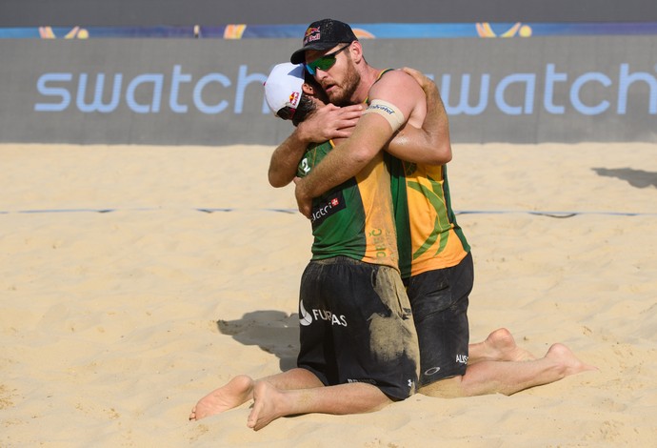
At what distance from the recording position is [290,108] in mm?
3744

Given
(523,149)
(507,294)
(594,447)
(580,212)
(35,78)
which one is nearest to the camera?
(594,447)

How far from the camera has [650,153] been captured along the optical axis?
11258mm

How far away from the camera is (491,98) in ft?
41.3

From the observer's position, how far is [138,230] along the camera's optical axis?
730 centimetres

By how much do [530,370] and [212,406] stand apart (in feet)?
4.27

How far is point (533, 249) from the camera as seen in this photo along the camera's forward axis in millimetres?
6379

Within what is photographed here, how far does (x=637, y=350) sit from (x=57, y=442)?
8.20ft

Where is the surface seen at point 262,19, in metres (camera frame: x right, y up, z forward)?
(-0.98, 3.02, 14.02)

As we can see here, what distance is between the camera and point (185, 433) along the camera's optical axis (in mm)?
3414

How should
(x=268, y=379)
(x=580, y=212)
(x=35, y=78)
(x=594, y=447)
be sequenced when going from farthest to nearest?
(x=35, y=78) → (x=580, y=212) → (x=268, y=379) → (x=594, y=447)

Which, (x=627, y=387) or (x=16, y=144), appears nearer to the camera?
(x=627, y=387)

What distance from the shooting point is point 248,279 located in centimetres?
603

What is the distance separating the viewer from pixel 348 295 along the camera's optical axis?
3.58m

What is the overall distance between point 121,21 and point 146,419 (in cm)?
1183

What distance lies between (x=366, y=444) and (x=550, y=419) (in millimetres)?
673

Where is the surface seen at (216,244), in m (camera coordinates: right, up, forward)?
(-0.82, -0.15, 6.92)

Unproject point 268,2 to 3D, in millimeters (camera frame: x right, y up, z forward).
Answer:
(-896, 3280, 14062)

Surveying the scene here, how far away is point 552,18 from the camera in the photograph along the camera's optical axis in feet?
43.0

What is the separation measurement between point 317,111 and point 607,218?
404 cm

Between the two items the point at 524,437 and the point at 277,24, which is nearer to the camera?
the point at 524,437

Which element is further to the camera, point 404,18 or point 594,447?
point 404,18

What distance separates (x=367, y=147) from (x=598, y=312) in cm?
212
